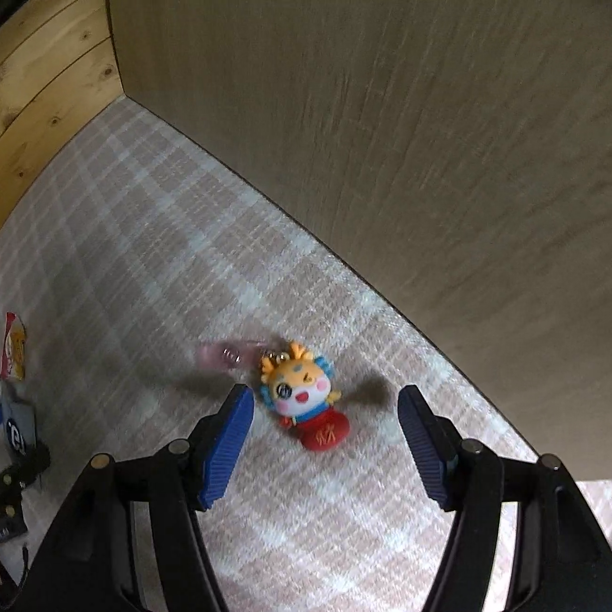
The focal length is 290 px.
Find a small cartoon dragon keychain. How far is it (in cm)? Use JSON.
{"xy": [296, 390], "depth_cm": 11.5}
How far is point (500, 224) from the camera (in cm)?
7.0
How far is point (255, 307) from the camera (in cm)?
14.3
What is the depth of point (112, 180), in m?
0.173
